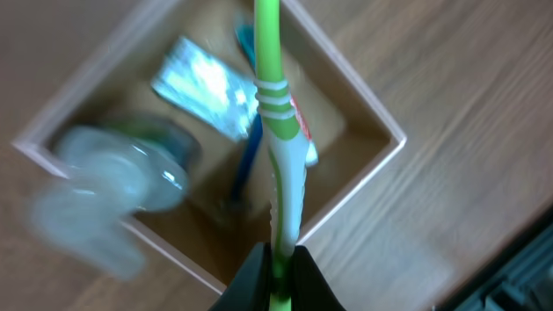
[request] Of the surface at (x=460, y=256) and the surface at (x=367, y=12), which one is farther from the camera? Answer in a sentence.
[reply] I'd go with the surface at (x=460, y=256).
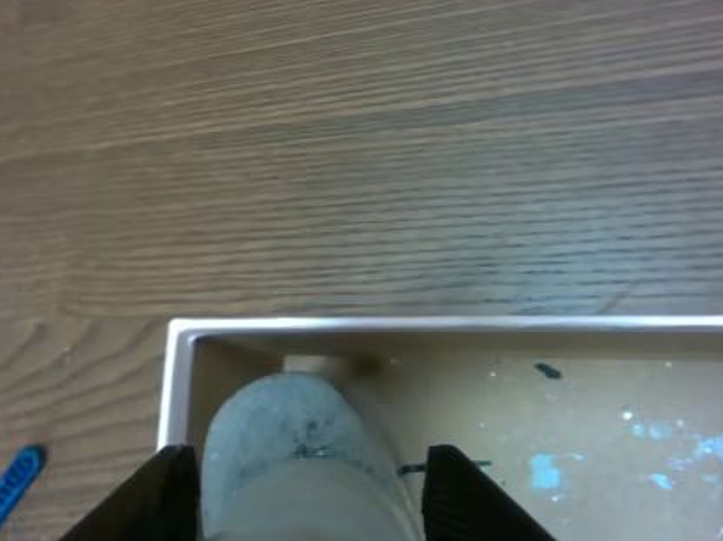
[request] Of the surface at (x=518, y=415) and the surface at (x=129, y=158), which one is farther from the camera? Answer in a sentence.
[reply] I'd go with the surface at (x=129, y=158).
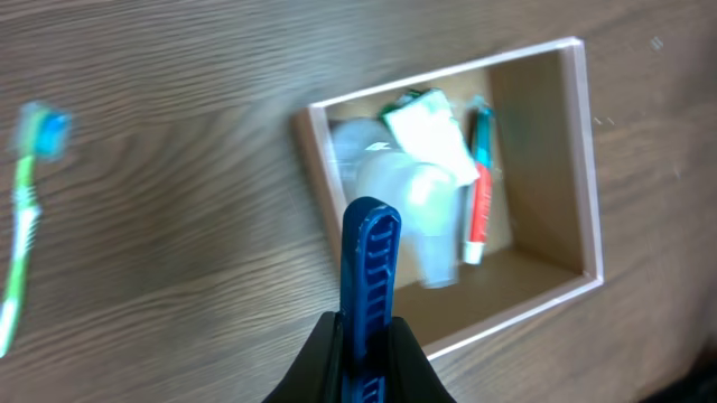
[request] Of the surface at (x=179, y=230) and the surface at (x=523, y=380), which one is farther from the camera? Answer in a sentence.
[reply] I'd go with the surface at (x=523, y=380).
